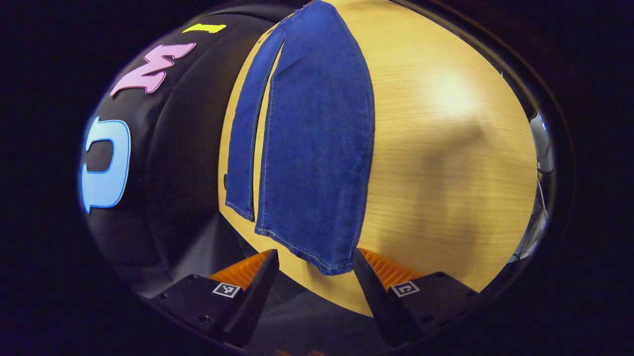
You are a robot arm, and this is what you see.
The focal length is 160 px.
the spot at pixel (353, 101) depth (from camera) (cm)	13.2
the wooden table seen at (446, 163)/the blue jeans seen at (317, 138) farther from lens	blue jeans
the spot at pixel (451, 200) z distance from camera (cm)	8.3
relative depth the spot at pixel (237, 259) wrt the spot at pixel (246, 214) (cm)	16.1
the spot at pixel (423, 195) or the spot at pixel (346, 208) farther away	spot at pixel (346, 208)
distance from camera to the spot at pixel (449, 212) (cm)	8.4
